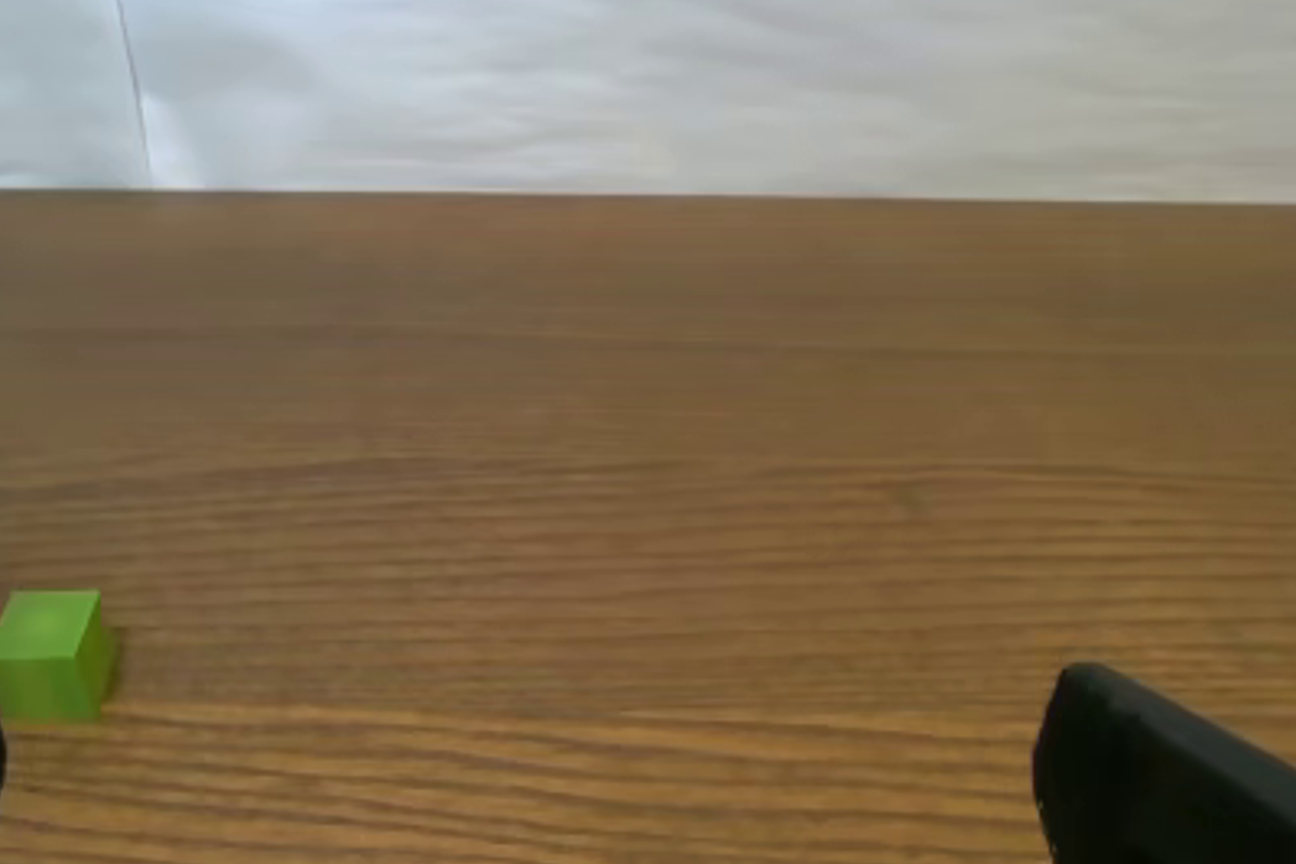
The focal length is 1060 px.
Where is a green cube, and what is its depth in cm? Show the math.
Pixel: (50, 654)
Edge pixels: (48, 592), (48, 719)
Size in the image = 719 - 592 = 127 px
Actual size ≈ 3.6 cm
Depth = focal length · actual size / size in the image = 1060 · 3.6 / 127 = 30.0 cm
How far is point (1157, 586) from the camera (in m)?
0.35
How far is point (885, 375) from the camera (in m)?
0.46
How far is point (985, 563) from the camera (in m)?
0.36
